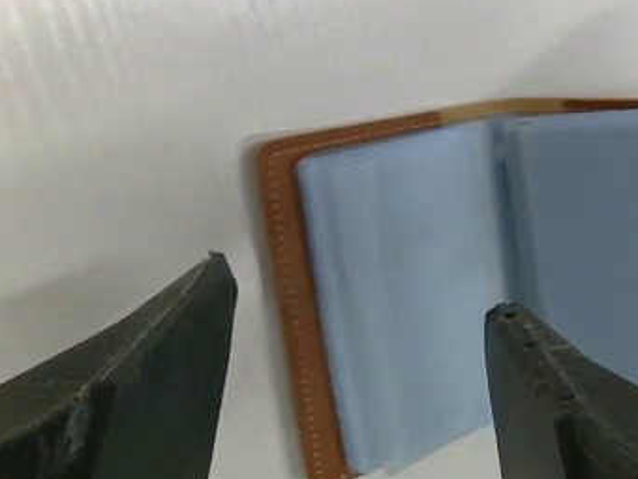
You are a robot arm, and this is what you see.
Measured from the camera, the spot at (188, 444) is 121mm away.
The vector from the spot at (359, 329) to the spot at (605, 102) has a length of 103mm.
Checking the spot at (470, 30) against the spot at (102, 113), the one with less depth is the spot at (102, 113).
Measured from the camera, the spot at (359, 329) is 209mm away.
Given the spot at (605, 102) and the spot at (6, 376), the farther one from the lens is the spot at (605, 102).
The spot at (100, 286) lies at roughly 189mm from the camera.
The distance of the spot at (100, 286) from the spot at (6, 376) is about 30mm.
